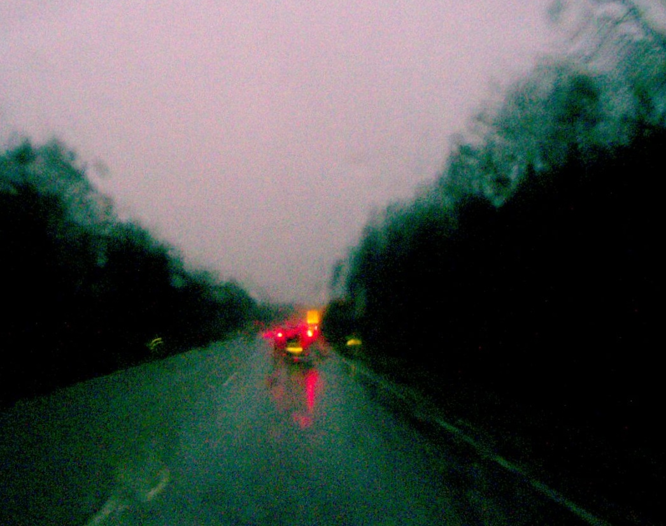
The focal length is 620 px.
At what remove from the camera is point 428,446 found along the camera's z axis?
7358mm

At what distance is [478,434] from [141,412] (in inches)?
216

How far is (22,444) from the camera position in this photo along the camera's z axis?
287 inches

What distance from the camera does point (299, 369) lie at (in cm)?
2286

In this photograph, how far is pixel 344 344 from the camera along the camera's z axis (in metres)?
29.0

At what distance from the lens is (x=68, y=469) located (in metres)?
6.02

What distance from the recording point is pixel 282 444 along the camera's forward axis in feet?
24.1

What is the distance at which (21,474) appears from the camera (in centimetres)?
594

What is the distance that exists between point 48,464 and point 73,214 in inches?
1043

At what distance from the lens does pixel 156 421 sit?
9193mm

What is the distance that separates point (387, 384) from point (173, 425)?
6916 mm

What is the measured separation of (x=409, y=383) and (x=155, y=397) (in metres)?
6.15

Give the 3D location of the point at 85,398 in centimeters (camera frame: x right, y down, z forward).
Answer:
(-507, 275, 1202)

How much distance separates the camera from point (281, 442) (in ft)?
24.3

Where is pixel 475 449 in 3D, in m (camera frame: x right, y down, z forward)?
(1.69, 2.23, 7.39)

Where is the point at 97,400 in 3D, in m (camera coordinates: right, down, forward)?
(-4.77, 2.75, 11.91)

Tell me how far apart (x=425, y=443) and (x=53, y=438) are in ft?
16.0

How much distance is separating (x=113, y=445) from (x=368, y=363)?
1549 cm
